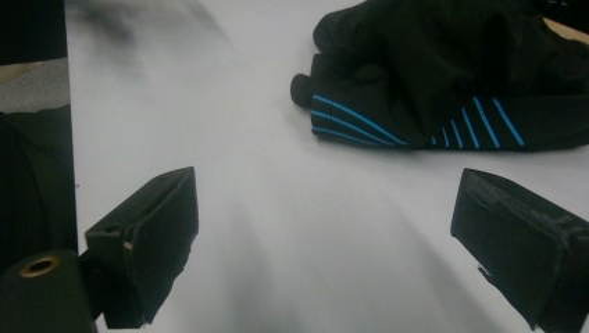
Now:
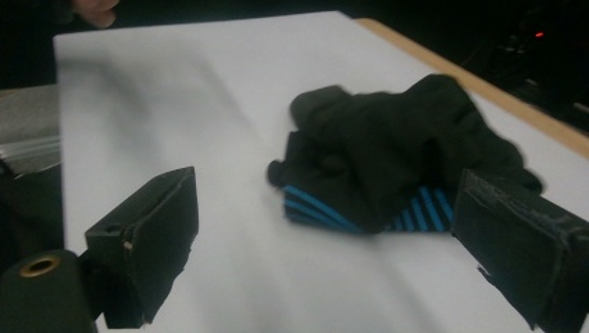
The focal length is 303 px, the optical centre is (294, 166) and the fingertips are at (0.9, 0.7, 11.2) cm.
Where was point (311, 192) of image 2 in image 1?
[343, 101]
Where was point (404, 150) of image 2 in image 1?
[459, 38]
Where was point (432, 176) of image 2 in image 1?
[493, 74]
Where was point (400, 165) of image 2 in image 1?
[453, 59]
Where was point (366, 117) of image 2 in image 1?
[409, 5]
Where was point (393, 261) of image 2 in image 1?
[441, 181]
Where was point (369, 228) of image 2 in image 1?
[414, 141]
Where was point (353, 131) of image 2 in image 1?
[394, 23]
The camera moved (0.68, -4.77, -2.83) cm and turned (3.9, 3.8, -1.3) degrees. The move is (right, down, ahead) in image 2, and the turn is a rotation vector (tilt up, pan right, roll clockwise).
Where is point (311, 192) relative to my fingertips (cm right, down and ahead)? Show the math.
In image 1: (343, 101)
Lens distortion: small
With the camera's turn undone = (343, 101) rotated by (-3.9, -3.8, 1.3) degrees = (323, 124)
Parallax in y = 124 − 192 = -68 px
Pixels from centre = 124 − 166 = -42 px
Depth = (focal length × move down − pixels from centre × move ahead) / parallax = (303 × (-4.77) − (-42) × (-2.83)) / (-68) = (-1445.31 − 118.86) / (-68) = -1564.17 / (-68) = 23.0 cm
Right of the camera = (x − centre x) × depth / focal length = (311 − 294) × 23.0 / 303 = 1.3 cm
Down from the camera = (y − centre y) × depth / focal length = (192 − 166) × 23.0 / 303 = 2.0 cm
Offset = (right, down, depth) − fingertips = (1.3, 2.0, 23.0) − (0.9, 0.7, 11.2) = (0.4, 1.3, 11.8) cm
Is that point where the fingertips would close? no
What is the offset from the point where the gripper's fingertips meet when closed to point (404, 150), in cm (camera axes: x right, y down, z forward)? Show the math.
In image 1: (459, 38)
Lens distortion: small
With the camera's turn undone = (459, 38) rotated by (-3.9, -3.8, 1.3) degrees = (433, 69)
Parallax in y = 69 − 150 = -81 px
Pixels from centre = 69 − 166 = -97 px
Depth = (focal length × move down − pixels from centre × move ahead) / parallax = (303 × (-4.77) − (-97) × (-2.83)) / (-81) = (-1445.31 − 274.51) / (-81) = -1719.82 / (-81) = 21.2 cm
Right of the camera = (x − centre x) × depth / focal length = (404 − 294) × 21.2 / 303 = 7.7 cm
Down from the camera = (y − centre y) × depth / focal length = (150 − 166) × 21.2 / 303 = -1.1 cm
Offset = (right, down, depth) − fingertips = (7.7, -1.1, 21.2) − (0.9, 0.7, 11.2) = (6.8, -1.8, 10.0) cm
Is that point where the fingertips would close? no
